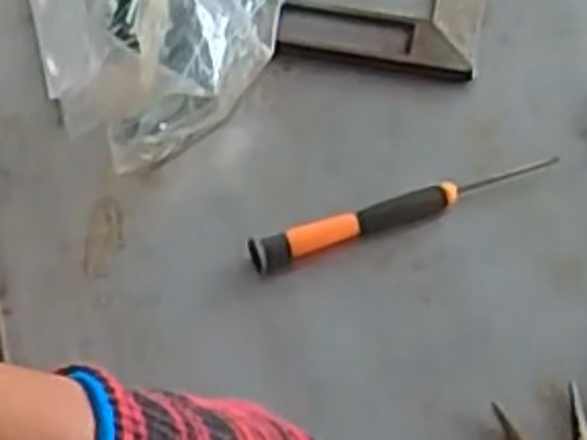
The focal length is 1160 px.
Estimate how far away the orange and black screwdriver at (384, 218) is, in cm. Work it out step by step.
Edges: (249, 261), (557, 164)
True span across the line of sight ≈ 14.4 cm
Apparent span = √((557 - 249)² + (261 - 164)²) = 323 px
Depth = focal length × true span / apparent span = 1160 × 14.4 / 323 = 51.7 cm
